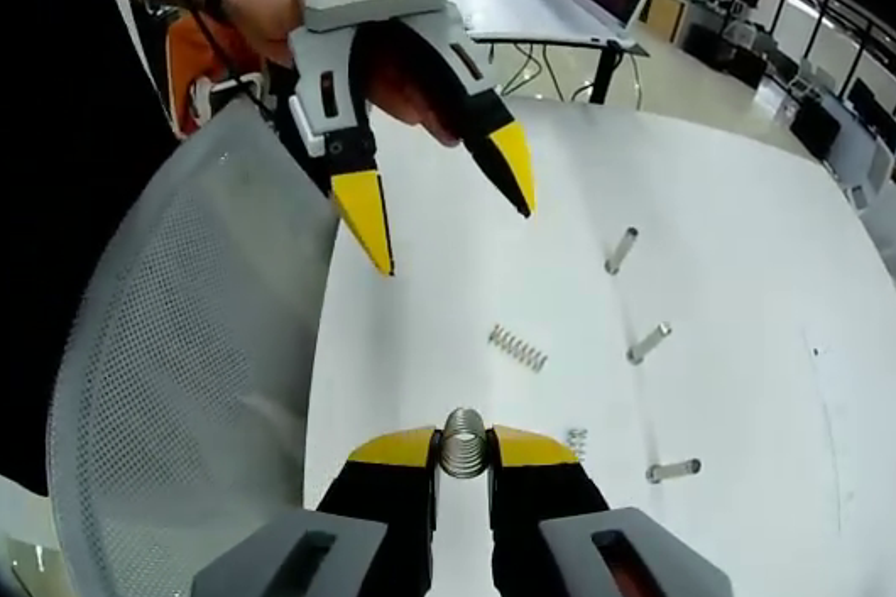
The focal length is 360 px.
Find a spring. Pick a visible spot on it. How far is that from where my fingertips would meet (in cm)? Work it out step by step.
Where the fingertips would meet: at (467, 438), depth ≈ 12.5 cm
Spring: at (501, 335), depth ≈ 29.4 cm
Forward = object depth − fingertip depth = 29.4 − 12.5 = 16.9 cm
Right of the fingertips ≈ 3.3 cm
Down from the fingertips ≈ -1.1 cm
Straight-line distance = √(forward² + right² + down²) = √(16.9² + 3.3² + (-1.1)²) = 17.3 cm
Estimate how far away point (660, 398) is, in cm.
26.3
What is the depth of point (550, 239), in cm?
35.8
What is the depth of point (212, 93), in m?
0.99
